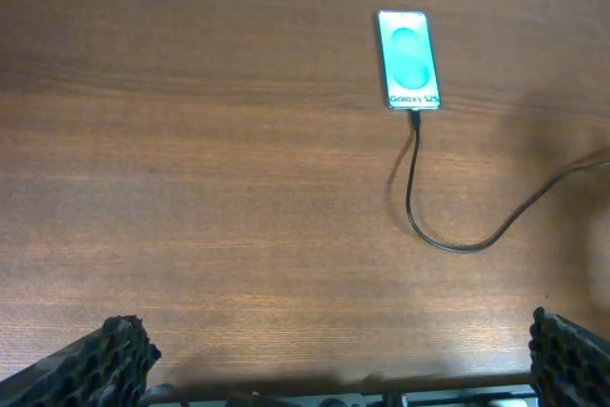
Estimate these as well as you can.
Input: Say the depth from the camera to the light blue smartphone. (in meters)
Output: Roughly 0.528 m
